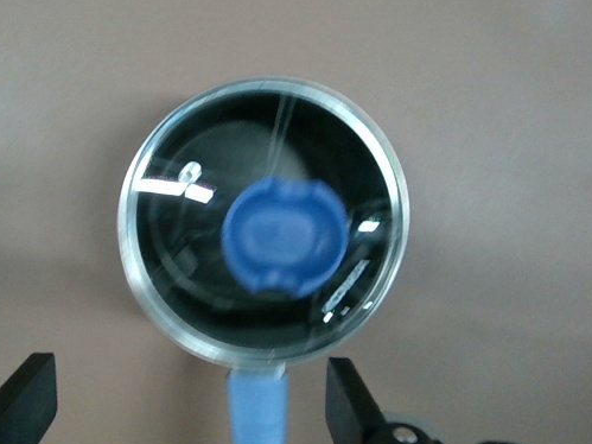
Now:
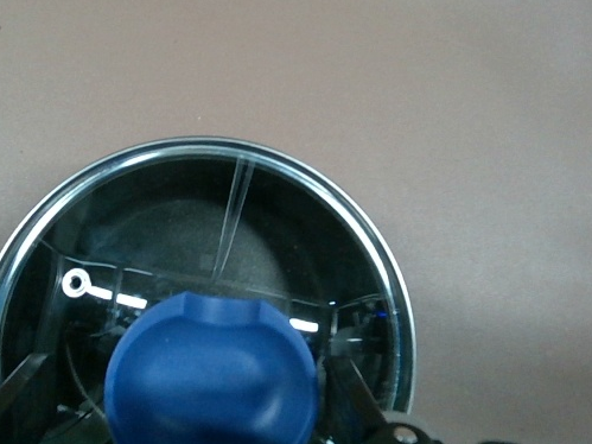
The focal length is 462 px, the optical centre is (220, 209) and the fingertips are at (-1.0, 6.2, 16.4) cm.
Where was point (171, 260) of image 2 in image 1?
[230, 168]
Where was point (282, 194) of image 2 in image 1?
[317, 118]
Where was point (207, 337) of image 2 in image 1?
[282, 206]
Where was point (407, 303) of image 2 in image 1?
[404, 202]
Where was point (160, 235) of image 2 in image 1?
[222, 150]
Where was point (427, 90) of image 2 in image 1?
[433, 39]
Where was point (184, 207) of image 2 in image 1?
[240, 127]
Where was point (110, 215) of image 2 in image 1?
[185, 134]
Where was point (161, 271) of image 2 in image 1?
[224, 176]
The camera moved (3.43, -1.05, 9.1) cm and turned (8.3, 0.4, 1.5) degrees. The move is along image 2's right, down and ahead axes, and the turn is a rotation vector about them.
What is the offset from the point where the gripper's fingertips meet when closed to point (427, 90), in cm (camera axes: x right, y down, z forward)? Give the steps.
In image 1: (433, 39)
Lens distortion: small, but there's too little parallax to triangulate reliably
Estimated depth ≈ 29.0 cm
Right of the camera = (x - centre x) * depth / focal length = (427 - 220) * 29.0 / 462 = 13.0 cm
Down from the camera = (y - centre y) * depth / focal length = (90 - 209) * 29.0 / 462 = -7.5 cm
From the fingertips = (right, down, depth) - fingertips = (13.0, -7.5, 29.0) - (-1.0, 6.2, 16.4) = (14.0, -13.7, 12.6) cm
Between the fingers? no
